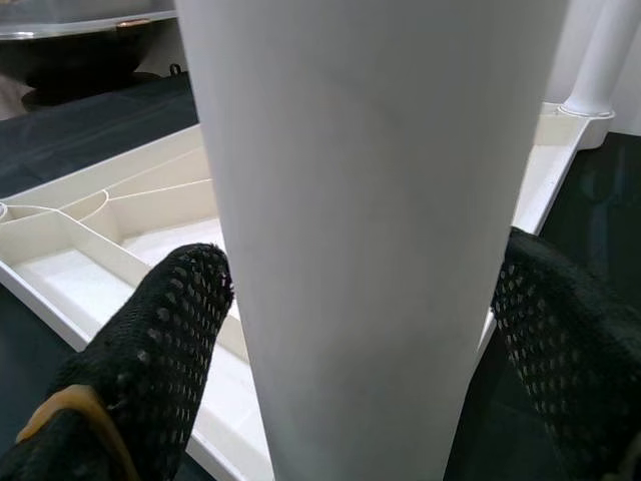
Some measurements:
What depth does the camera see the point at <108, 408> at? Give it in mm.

54 millimetres

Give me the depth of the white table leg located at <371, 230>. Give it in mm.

54 millimetres

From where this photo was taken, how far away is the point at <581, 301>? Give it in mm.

64 millimetres

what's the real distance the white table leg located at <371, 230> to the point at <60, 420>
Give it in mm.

47 millimetres

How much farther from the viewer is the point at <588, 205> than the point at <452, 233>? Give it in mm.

257 millimetres

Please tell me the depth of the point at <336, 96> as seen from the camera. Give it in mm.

50 millimetres

